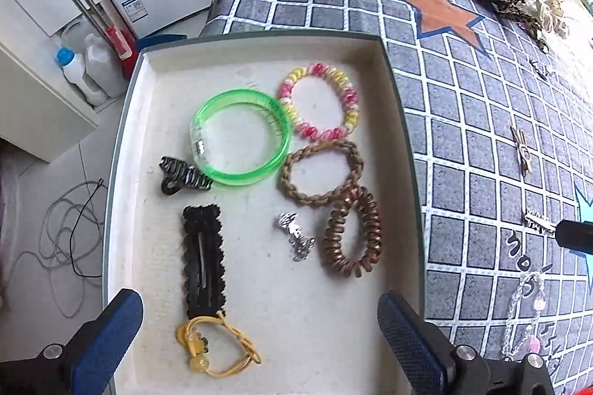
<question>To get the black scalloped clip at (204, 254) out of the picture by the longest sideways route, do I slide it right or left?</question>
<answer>Right.</answer>
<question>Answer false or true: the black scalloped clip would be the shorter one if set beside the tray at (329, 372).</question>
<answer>True.</answer>
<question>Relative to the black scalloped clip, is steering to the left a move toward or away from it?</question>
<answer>Toward.</answer>
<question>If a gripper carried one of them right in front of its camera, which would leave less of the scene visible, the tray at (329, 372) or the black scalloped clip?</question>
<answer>The tray.</answer>
